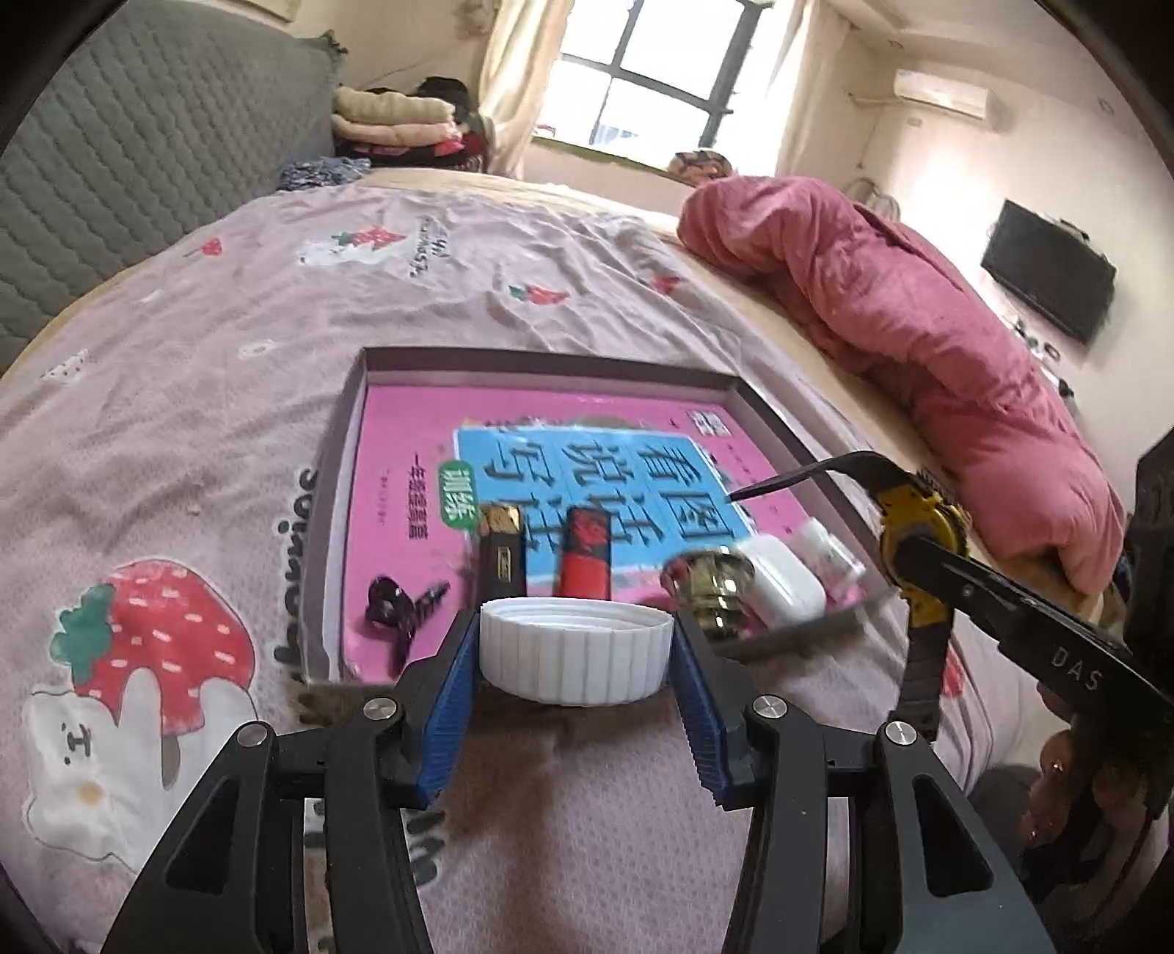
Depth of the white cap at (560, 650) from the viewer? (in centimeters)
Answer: 9.3 centimeters.
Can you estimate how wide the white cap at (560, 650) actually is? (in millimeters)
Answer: 45 millimeters.
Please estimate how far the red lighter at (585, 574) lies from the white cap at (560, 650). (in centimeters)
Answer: 10.5 centimeters.
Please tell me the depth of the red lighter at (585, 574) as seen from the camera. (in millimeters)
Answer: 198 millimeters.
